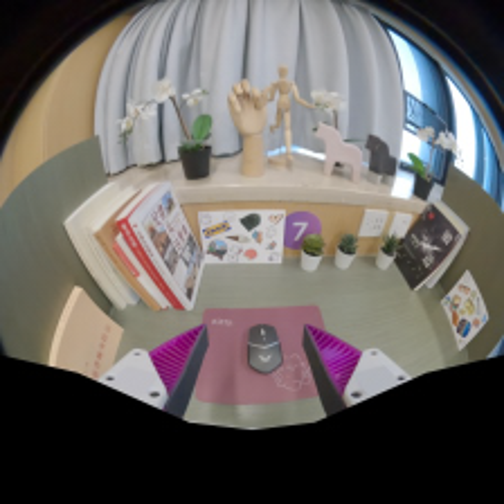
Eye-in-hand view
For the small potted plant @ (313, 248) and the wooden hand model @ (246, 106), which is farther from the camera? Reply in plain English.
I think the small potted plant.

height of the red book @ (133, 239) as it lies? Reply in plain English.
Its top is 24.4 cm up.

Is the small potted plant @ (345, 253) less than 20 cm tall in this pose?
Yes.

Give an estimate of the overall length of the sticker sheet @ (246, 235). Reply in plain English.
I'd say 21.1 cm.

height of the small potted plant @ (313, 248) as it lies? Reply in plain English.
Its top is 9.2 cm up.

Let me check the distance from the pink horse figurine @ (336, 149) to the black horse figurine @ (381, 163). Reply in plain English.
Somewhere around 14.9 cm.

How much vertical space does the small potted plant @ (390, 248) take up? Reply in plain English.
Its top is 10.4 cm up.

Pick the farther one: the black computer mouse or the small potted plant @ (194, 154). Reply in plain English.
The small potted plant, I'd say.

